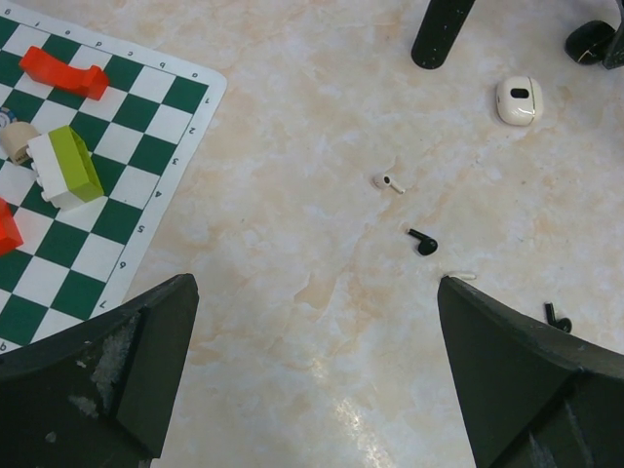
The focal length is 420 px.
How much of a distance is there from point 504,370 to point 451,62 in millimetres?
442

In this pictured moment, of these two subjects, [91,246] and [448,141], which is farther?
[448,141]

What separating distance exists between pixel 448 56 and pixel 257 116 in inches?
8.80

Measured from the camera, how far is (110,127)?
423 millimetres

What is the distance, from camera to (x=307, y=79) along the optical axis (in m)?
0.449

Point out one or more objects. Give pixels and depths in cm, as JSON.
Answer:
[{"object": "microphone", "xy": [441, 30], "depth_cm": 40.8}, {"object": "chessboard", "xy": [40, 292], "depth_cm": 37.3}]

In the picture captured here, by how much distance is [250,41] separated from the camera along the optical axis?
0.461 m

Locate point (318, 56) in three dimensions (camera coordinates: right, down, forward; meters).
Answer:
(0.007, -0.194, 0.458)

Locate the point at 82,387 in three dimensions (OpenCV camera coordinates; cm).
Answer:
(-4.4, 2.9, 7.9)

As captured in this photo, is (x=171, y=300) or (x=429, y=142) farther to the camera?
(x=429, y=142)

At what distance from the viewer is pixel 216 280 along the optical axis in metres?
0.384

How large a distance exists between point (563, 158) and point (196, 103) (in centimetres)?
38.4

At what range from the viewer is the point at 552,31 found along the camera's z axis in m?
0.480

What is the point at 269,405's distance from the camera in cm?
35.5

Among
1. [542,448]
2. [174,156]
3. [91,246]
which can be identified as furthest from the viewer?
[174,156]

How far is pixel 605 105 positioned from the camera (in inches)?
17.84

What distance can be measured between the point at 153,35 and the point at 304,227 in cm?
27.5

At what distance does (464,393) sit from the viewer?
12.2cm
